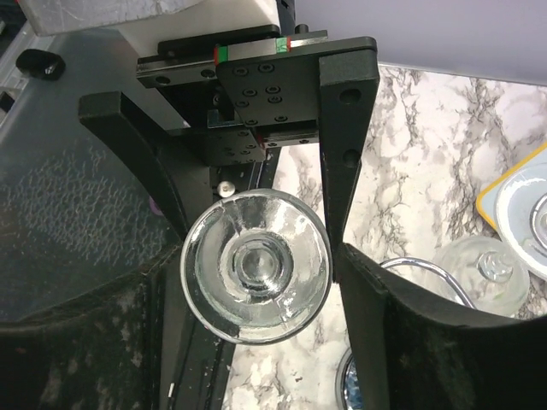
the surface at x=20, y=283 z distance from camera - 0.507 metres
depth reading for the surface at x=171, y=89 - 0.159 metres
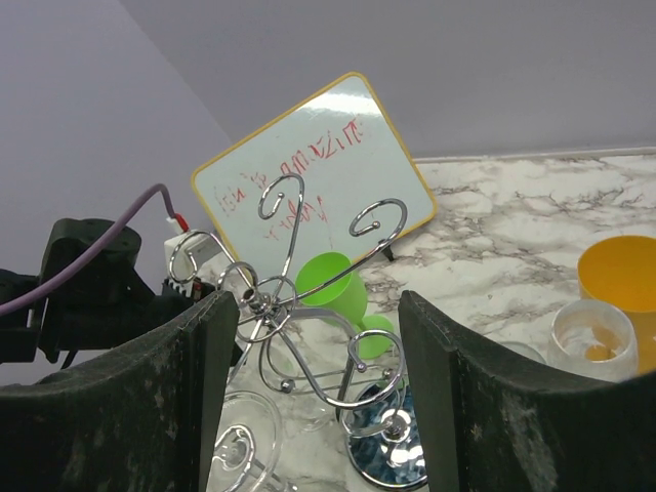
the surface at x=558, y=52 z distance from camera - 0.567 metres
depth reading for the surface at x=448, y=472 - 0.086 metres
